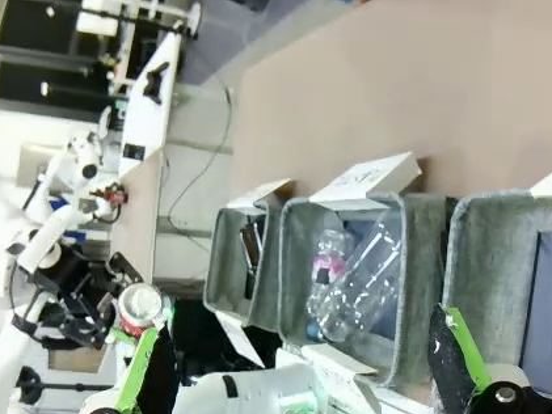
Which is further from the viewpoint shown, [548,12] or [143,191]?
[143,191]

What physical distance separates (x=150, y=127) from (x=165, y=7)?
3.33m

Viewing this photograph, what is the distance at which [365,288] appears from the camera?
0.65m

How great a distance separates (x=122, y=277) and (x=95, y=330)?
8.4cm

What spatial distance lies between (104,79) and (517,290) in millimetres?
6078

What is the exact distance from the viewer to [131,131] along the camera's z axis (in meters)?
2.39

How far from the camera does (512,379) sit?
0.11 m

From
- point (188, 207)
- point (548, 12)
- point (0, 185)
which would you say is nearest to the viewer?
point (548, 12)

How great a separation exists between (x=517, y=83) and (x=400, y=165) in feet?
0.58

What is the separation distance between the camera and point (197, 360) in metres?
2.05

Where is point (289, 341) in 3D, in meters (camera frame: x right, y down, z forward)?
(0.020, 0.204, 0.707)

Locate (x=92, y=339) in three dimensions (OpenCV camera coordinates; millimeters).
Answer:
(-252, 181, 603)

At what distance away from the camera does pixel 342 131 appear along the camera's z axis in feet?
2.57

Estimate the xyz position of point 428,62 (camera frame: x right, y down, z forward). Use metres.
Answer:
(0.208, -0.199, 0.611)

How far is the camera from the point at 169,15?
4.85m

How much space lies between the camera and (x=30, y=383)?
1.50 meters

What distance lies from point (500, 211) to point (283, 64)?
0.69 metres

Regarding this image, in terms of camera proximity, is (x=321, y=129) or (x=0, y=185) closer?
(x=321, y=129)

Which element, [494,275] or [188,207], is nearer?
[494,275]

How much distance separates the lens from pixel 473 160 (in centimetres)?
52.8

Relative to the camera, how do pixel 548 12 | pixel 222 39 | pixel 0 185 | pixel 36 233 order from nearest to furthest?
pixel 548 12
pixel 36 233
pixel 222 39
pixel 0 185

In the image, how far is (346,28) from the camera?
0.80 metres

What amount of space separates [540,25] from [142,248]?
190.1 cm
